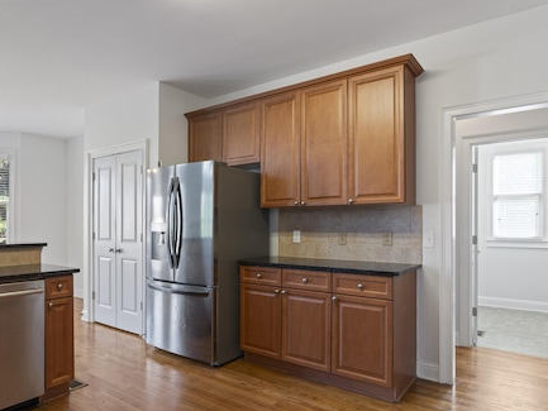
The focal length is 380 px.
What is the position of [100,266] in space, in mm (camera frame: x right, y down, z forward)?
(-2163, 758, 4662)

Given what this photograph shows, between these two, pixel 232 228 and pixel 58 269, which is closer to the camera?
pixel 58 269

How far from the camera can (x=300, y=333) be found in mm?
3030

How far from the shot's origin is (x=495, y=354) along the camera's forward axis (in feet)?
11.9

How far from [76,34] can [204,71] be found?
1.20m

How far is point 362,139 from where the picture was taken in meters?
3.06

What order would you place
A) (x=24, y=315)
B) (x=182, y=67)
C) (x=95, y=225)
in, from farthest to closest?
1. (x=95, y=225)
2. (x=182, y=67)
3. (x=24, y=315)

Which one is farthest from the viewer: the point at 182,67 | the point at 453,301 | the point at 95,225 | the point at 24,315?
the point at 95,225

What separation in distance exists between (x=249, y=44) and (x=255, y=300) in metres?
2.21

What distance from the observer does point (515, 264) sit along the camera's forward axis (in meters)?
5.59

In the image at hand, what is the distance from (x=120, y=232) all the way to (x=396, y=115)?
3299 mm

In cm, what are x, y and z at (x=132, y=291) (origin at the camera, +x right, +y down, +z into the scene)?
(-163, 99, 430)

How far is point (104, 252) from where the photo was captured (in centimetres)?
463

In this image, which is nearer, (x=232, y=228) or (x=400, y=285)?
(x=400, y=285)

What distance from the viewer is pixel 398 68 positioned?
2.91 m

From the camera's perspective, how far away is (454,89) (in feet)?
9.89

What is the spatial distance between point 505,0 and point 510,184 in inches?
147

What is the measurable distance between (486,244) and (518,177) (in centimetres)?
107

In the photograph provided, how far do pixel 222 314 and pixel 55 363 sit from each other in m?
1.30

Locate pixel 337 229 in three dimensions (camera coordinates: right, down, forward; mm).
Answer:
(588, 228, 3582)

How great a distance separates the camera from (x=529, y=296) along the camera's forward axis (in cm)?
546

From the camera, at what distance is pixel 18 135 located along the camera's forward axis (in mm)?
6404

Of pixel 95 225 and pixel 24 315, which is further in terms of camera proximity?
pixel 95 225
